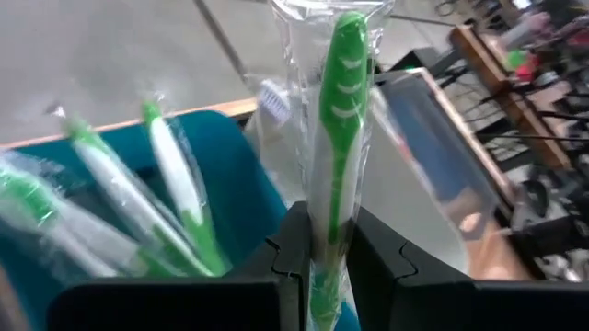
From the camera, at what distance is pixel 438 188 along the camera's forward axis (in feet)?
1.436

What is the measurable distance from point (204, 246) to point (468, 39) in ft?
5.246

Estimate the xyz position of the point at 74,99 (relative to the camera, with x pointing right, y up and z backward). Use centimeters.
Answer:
(-80.1, 24.7, -106.2)

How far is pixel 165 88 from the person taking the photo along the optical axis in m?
1.315

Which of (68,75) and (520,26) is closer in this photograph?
(68,75)

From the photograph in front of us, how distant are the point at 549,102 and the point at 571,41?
272 mm

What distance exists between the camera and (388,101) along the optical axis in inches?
17.81

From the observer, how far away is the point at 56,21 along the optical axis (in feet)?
3.819

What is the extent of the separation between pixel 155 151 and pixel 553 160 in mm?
1603

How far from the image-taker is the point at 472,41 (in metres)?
1.368

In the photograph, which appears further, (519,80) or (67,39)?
(519,80)

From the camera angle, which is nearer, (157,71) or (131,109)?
(131,109)

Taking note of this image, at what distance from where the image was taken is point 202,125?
17.9cm

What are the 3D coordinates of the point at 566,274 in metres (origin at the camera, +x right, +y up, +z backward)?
(0.476, -0.188, -0.521)

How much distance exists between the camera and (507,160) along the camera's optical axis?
54.80 inches

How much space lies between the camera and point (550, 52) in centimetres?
131.7

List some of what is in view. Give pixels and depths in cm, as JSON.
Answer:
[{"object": "handle", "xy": [324, 241], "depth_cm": 9.3}, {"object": "green toothbrush", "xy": [340, 109], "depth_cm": 7.8}]
